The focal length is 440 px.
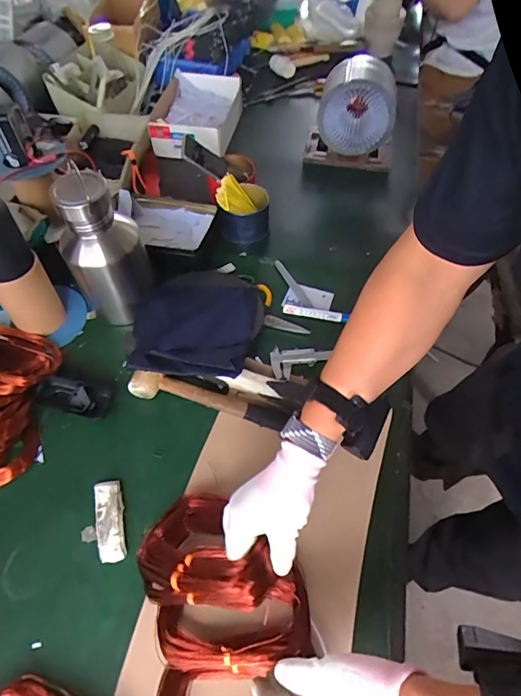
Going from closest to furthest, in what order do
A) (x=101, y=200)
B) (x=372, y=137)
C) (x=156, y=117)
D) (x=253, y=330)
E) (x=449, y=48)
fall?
(x=101, y=200), (x=253, y=330), (x=372, y=137), (x=156, y=117), (x=449, y=48)

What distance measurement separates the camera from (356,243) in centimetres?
103.9

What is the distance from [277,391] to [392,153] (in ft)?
2.403

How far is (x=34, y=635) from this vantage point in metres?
0.521

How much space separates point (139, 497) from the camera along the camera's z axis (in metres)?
0.609

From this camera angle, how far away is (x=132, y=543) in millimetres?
575

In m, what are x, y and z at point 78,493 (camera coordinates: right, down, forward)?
(-0.253, 0.202, 0.613)

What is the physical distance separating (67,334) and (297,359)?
402 mm

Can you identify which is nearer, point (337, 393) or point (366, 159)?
point (337, 393)

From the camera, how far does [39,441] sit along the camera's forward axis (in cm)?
64.7

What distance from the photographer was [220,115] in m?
1.157

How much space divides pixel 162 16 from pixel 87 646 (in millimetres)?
1629

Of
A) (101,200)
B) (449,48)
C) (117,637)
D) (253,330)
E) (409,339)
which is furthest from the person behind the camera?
(449,48)

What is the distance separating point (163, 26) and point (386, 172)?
88.1cm

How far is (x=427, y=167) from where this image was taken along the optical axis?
1.726 metres

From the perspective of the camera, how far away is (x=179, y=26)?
1328 millimetres

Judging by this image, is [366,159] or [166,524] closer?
[166,524]

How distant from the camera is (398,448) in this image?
650mm

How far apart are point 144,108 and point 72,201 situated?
2.696ft

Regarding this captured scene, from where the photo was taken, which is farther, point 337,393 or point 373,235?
point 373,235

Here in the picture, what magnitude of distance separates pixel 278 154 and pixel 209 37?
39.8 cm

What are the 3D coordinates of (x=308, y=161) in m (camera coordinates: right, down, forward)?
(0.114, -0.444, 1.054)

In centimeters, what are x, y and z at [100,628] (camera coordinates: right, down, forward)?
(-19.2, 33.5, 52.9)
